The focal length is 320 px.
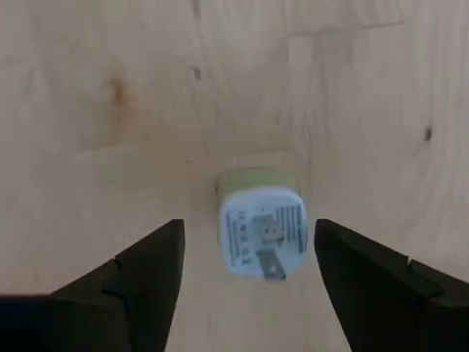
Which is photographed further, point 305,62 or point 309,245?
point 309,245

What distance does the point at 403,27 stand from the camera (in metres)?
0.129

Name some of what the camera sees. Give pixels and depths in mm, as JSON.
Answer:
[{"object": "green-and-white plug", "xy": [263, 224], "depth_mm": 108}]

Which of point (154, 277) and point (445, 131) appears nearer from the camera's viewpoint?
point (154, 277)

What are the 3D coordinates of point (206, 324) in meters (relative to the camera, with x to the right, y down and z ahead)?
(-0.014, 0.072, 0.153)

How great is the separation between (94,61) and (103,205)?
58mm

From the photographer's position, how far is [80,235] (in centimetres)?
13.5

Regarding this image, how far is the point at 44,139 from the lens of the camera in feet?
0.406

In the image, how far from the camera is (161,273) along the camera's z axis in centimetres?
7.7

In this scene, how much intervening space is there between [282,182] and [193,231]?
45mm

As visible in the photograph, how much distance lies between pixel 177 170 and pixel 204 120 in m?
0.024

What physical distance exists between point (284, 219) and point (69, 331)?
3.11 inches

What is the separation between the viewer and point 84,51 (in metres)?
0.118

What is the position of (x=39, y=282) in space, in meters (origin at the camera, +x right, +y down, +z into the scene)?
(-0.089, 0.049, 0.138)

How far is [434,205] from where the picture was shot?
151 millimetres

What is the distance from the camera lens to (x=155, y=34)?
11.9 centimetres

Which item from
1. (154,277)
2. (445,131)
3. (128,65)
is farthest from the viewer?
(445,131)

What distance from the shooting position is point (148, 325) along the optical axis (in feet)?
0.228
